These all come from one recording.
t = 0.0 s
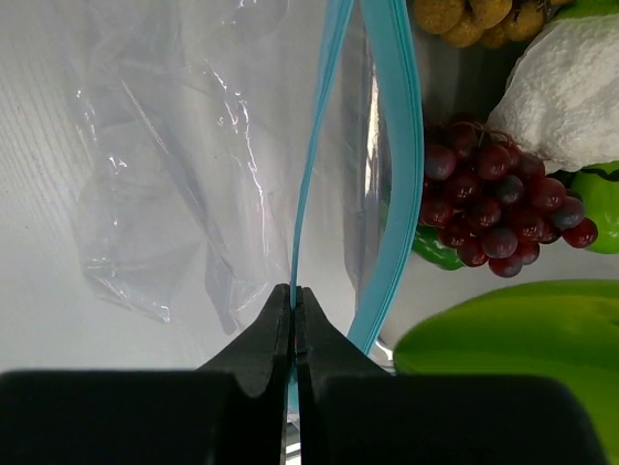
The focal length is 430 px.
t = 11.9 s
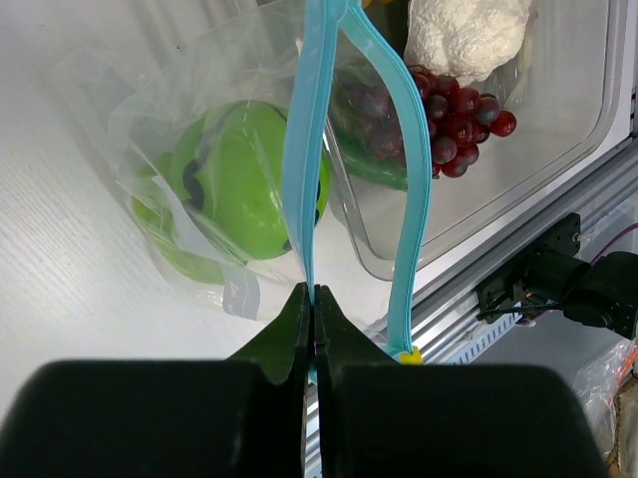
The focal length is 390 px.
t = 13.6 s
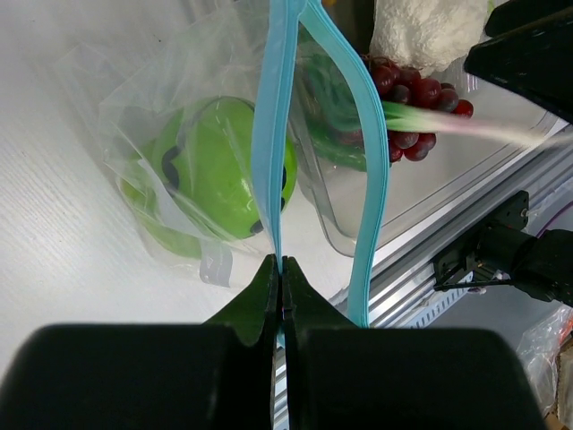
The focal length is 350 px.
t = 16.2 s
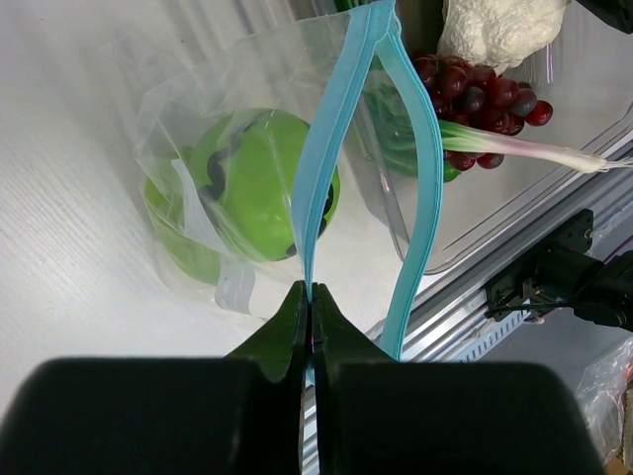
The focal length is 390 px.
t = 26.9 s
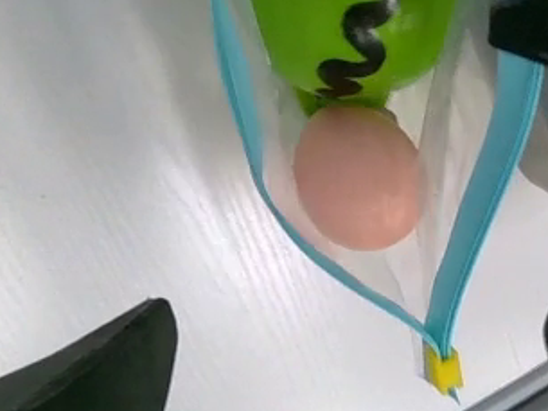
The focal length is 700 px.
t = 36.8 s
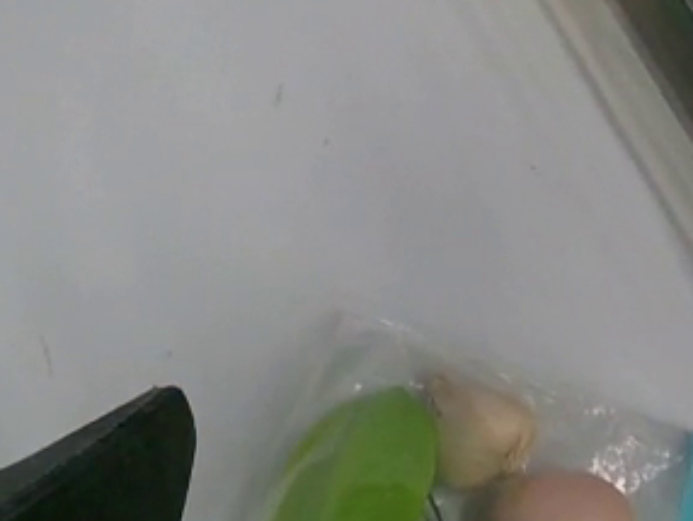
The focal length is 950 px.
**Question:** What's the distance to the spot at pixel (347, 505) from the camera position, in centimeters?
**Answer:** Its depth is about 35.3 cm.

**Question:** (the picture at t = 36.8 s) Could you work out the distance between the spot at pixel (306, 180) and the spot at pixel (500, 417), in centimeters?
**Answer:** Estimated: 13.6 cm.

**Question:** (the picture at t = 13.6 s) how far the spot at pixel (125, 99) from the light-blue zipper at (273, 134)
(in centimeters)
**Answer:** Roughly 18.3 cm.

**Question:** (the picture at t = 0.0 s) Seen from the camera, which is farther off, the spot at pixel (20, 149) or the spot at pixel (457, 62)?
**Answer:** It's the spot at pixel (457, 62).

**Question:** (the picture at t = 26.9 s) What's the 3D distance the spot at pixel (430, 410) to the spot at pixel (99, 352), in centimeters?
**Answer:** Looks like 33.9 cm.

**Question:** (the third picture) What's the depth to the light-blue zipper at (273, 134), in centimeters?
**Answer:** Looks like 12.1 cm.

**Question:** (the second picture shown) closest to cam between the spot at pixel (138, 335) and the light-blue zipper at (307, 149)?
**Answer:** The light-blue zipper at (307, 149) is in front.

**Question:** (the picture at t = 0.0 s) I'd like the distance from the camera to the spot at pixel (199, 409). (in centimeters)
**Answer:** 3.1 cm or so.

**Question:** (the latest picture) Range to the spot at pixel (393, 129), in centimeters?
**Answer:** It's 44.5 cm away.

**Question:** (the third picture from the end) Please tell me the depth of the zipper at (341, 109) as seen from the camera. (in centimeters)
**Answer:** Looks like 12.5 cm.

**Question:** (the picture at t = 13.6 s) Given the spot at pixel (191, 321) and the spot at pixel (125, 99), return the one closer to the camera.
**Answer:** The spot at pixel (125, 99) is closest.

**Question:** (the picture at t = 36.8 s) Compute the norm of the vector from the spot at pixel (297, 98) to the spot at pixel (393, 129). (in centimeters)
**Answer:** Best guess: 4.6 cm.

